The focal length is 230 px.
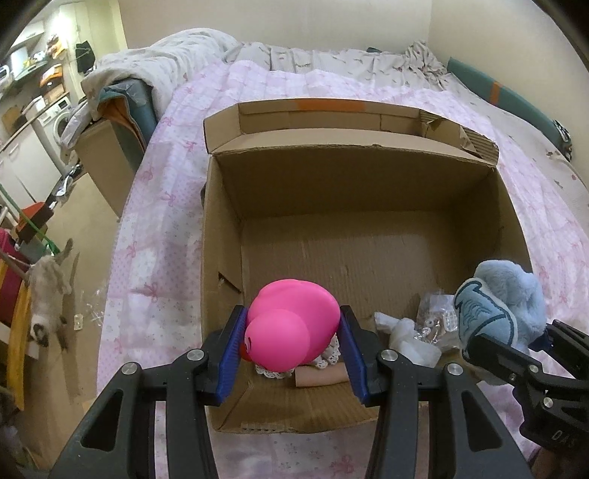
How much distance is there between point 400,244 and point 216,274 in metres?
0.200

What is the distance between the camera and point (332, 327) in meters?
0.105

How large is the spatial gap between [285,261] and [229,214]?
7.7 cm

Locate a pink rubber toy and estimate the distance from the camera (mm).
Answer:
(295,325), 91 mm

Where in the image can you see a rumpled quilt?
(174, 58)

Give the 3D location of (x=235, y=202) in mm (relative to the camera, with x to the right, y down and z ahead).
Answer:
(-54, -35, 209)

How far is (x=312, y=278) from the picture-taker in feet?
0.748

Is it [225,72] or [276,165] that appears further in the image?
[225,72]

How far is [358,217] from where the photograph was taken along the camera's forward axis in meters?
0.255

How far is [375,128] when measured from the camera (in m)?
0.317

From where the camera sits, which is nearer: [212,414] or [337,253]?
[212,414]

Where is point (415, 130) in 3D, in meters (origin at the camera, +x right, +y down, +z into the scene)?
(0.198, -0.181, 0.315)

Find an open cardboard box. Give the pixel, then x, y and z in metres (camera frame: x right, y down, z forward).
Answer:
(355, 175), at (0.053, -0.057, 0.193)

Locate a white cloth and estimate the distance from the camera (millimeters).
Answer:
(404, 336), 182 millimeters

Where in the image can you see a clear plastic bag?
[438, 317]

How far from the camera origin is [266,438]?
0.145 metres

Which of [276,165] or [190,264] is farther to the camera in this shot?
[190,264]

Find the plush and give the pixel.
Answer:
(498, 306)

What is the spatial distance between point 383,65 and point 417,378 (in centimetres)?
139.9

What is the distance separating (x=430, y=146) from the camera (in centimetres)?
18.8

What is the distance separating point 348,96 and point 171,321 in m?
0.636

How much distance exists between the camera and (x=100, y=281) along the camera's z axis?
0.784 meters

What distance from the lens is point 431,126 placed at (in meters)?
0.283
